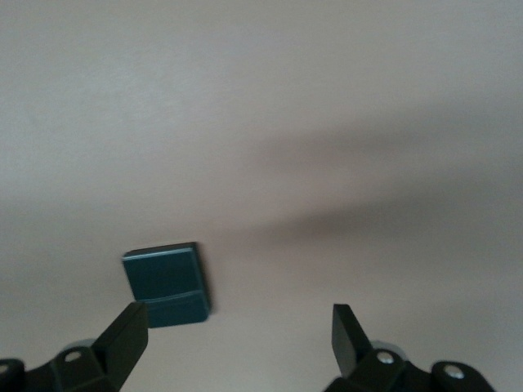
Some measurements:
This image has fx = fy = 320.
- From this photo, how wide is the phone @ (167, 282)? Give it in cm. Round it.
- about 7 centimeters
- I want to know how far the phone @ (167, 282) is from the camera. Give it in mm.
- about 305 millimeters
